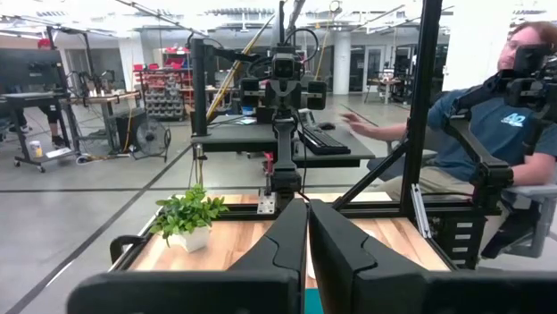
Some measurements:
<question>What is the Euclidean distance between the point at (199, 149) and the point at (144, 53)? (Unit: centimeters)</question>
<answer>409.6 centimeters.</answer>
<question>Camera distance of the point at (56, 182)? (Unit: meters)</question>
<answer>2.886 meters.</answer>
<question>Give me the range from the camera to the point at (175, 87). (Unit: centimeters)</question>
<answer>452.2 centimeters.</answer>
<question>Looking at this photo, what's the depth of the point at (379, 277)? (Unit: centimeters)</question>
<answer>5.2 centimeters.</answer>
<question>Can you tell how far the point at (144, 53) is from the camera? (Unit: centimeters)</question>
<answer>451.3 centimeters.</answer>
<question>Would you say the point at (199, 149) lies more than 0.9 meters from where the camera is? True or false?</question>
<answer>True.</answer>
